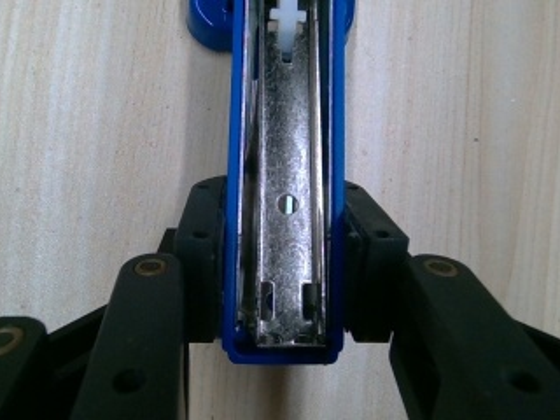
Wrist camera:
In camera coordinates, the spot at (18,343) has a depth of 5.2cm.
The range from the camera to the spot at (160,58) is 11.1cm.
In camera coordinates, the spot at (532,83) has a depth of 13.3cm.
